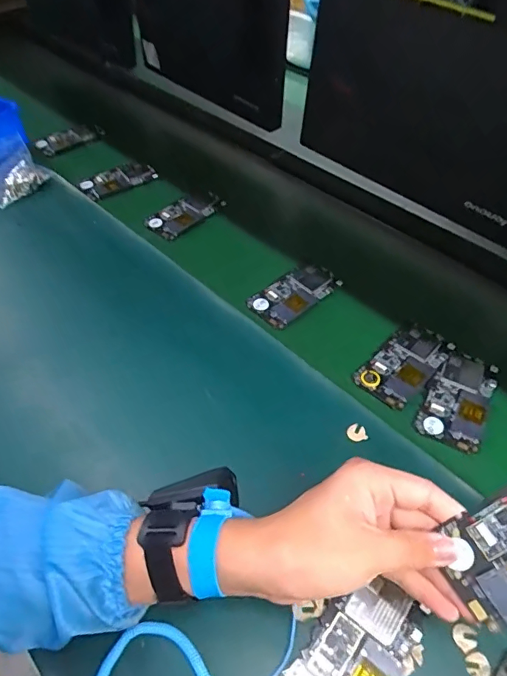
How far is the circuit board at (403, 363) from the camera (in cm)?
53.8
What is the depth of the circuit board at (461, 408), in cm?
51.1
